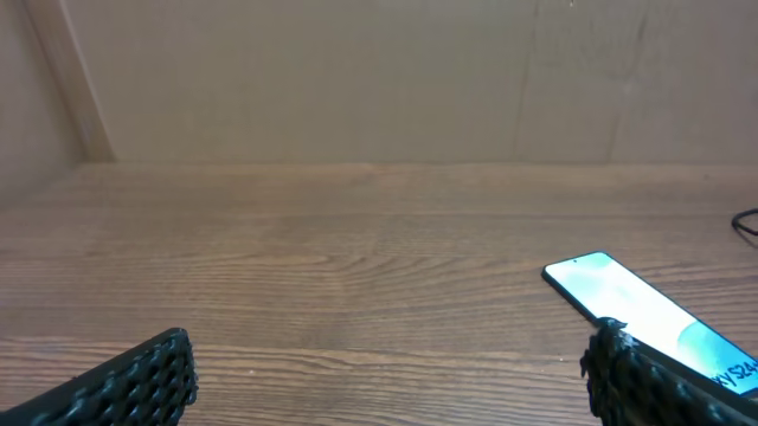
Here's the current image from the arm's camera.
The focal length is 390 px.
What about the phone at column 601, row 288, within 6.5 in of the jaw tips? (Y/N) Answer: N
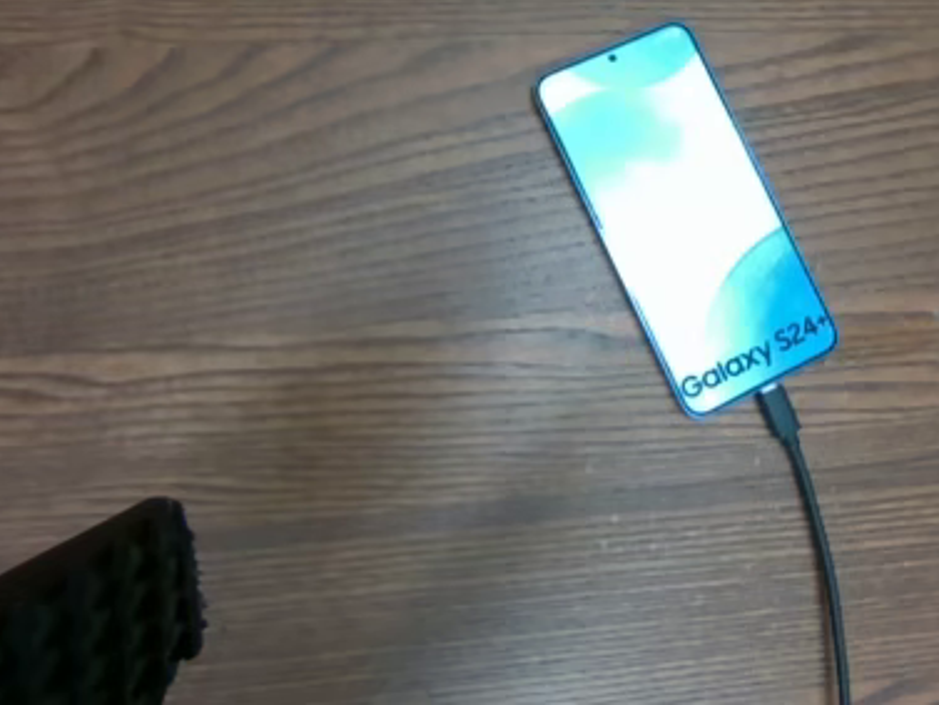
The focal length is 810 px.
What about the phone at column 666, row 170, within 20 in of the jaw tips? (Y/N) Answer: Y
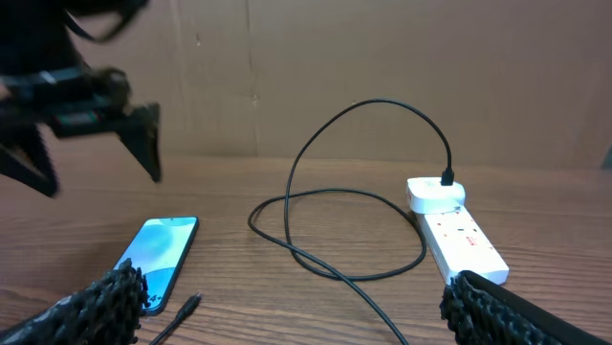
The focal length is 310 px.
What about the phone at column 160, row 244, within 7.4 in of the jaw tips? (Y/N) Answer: N
